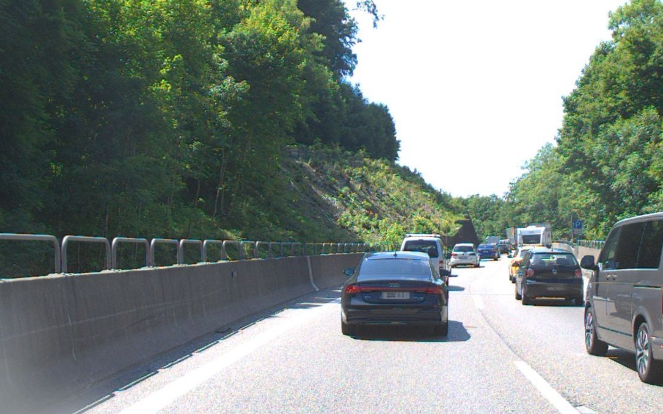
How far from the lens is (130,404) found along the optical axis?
9236 millimetres

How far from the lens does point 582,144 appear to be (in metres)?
79.6

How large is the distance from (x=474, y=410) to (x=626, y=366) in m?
4.33

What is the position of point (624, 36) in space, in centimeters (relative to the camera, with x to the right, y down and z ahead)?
(2190, -1210, 7352)

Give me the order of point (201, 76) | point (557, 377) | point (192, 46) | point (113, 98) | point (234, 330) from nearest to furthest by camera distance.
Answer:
point (557, 377) → point (234, 330) → point (113, 98) → point (192, 46) → point (201, 76)

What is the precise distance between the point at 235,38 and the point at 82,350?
67.6 meters

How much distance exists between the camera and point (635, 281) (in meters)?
12.0

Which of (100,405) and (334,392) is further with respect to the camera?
(334,392)

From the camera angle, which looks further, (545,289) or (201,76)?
(201,76)

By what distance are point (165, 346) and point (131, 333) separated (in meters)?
1.10

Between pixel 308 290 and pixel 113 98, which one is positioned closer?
pixel 308 290

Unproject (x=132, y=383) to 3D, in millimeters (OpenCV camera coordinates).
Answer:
(-2144, 1822, 10668)

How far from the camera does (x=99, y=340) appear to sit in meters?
11.1

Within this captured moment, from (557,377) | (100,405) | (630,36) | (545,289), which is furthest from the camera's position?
(630,36)

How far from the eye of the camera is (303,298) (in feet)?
91.2

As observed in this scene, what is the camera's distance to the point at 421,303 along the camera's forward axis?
16.0m

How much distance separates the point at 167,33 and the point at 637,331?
163 feet

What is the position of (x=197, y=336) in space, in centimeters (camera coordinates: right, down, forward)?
(-211, 194, 1553)

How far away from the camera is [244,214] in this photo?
250 ft

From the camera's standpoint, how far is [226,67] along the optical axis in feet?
218

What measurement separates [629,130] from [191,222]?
31390mm

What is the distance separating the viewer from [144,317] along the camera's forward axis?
13.2 meters

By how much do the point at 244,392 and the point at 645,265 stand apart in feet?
16.5
